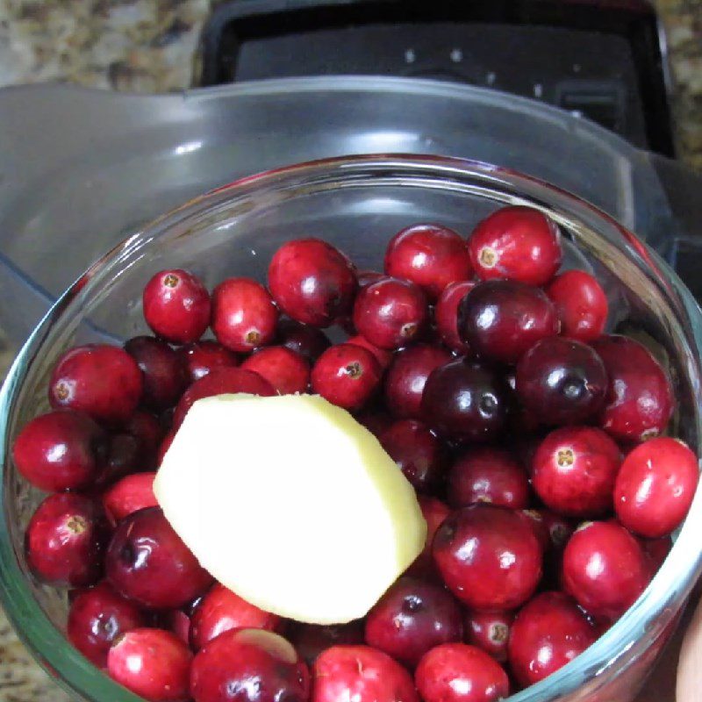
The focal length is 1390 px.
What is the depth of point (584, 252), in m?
0.265
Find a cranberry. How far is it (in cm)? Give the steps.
Pixel: (488, 557)
Endpoints: (446, 519), (530, 595)
Apparent size = sqrt((530 - 446)^2 + (595 - 519)^2) = 113 px
True size ≈ 1.8 cm
Depth = focal length * true size / apparent size = 1390 * 1.8 / 113 = 22.1 cm
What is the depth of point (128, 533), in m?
0.222
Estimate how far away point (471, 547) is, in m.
0.213
